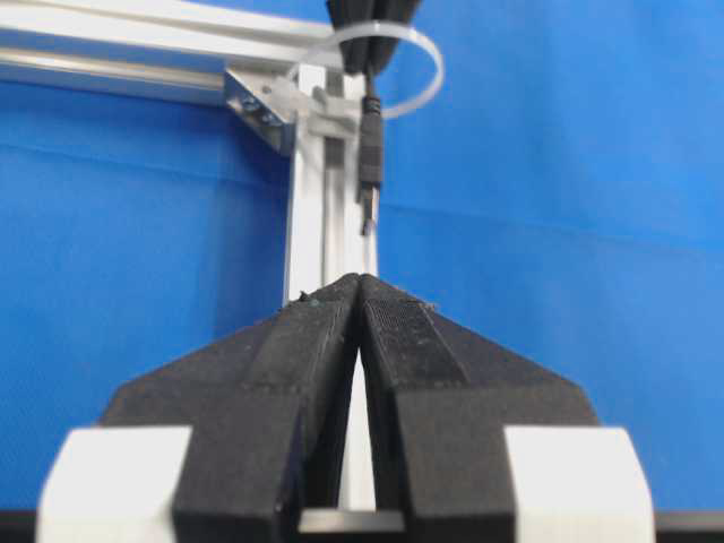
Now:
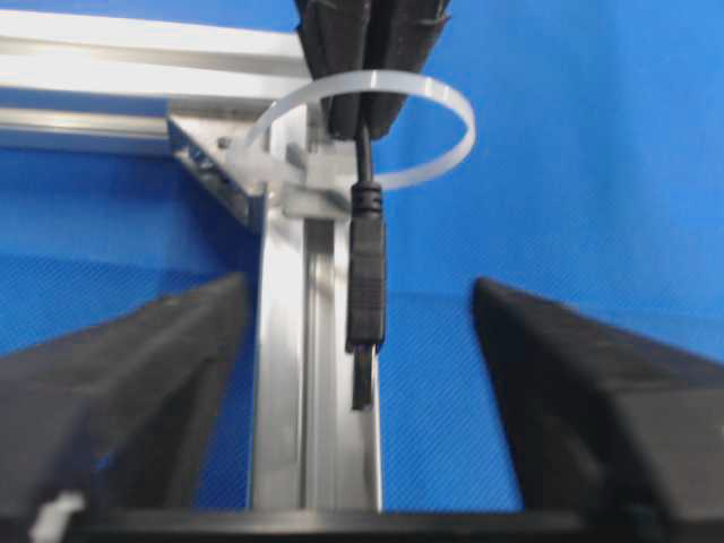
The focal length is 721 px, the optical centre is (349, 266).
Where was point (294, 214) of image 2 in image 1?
[317, 133]
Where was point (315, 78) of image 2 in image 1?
[336, 30]
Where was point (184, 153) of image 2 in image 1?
[235, 100]
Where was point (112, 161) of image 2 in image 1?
[178, 108]
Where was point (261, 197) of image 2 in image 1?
[293, 124]
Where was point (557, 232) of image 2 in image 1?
[506, 172]
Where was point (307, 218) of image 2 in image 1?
[326, 136]
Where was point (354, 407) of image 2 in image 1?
[361, 233]
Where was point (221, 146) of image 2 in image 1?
[265, 92]
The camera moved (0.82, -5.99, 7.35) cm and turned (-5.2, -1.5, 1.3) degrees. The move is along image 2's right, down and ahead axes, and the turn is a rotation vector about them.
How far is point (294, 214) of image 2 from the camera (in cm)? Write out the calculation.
In image 1: (317, 133)
Lens distortion: small
Without the rotation = (317, 133) rotated by (5.2, 1.5, -1.3) degrees = (332, 65)
Parallax in y = 65 - 214 = -149 px
Pixels from centre = 65 - 266 = -201 px
Depth = (focal length * move down - pixels from centre * move ahead) / parallax = (721 * (-5.99) - (-201) * 7.35) / (-149) = (-4318.79 - (-1477.35)) / (-149) = -2841.44 / (-149) = 19.1 cm
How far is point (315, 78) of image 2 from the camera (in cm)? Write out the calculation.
In image 1: (336, 30)
Lens distortion: small
Without the rotation = (336, 30) rotated by (5.2, 1.5, -1.3) degrees = (348, -45)
Parallax in y = -45 - 78 = -123 px
Pixels from centre = -45 - 266 = -311 px
Depth = (focal length * move down - pixels from centre * move ahead) / parallax = (721 * (-5.99) - (-311) * 7.35) / (-123) = (-4318.79 - (-2285.85)) / (-123) = -2032.94 / (-123) = 16.5 cm
